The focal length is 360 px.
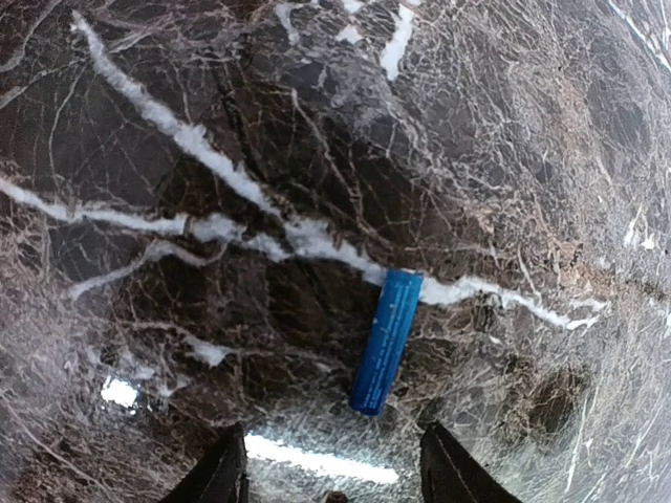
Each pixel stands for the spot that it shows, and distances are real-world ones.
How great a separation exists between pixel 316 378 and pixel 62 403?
7.7cm

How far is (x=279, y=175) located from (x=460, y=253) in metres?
0.06

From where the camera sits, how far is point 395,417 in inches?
4.27

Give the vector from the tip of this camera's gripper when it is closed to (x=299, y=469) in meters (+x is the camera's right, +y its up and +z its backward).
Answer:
(-0.011, -0.016, -0.009)

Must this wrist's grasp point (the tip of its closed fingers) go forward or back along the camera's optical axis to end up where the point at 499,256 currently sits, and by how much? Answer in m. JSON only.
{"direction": "forward", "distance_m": 0.018}

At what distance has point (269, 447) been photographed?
9.8cm

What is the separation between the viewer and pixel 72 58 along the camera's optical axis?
0.07m

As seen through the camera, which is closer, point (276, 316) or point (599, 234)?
point (276, 316)

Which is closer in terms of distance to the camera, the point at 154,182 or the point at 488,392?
the point at 154,182

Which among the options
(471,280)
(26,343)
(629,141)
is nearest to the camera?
(26,343)

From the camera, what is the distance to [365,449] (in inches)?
4.22

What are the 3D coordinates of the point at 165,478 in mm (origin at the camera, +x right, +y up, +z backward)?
(-51, -71, -90)

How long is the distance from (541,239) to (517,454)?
101mm

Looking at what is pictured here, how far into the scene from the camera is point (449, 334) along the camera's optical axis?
0.11 metres

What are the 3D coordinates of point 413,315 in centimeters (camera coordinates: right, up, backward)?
(2.6, -1.9, -10.4)

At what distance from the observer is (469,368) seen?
114 millimetres

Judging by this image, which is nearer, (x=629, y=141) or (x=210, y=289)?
(x=210, y=289)

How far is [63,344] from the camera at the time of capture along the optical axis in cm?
7.7

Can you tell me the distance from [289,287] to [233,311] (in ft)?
0.05

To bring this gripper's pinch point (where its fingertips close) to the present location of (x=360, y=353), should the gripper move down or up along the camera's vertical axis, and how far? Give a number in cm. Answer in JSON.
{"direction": "up", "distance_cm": 2.5}

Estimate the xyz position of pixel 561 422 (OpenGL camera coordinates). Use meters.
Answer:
(0.118, -0.085, -0.140)

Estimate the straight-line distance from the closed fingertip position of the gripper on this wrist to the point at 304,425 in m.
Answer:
0.01

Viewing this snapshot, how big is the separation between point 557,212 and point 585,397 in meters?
0.11

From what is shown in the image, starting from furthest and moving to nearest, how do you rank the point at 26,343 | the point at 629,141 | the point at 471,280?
the point at 629,141 > the point at 471,280 > the point at 26,343

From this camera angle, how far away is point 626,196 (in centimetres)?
13.1

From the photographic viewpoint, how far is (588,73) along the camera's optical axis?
11.4 cm

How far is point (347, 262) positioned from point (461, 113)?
0.06 m
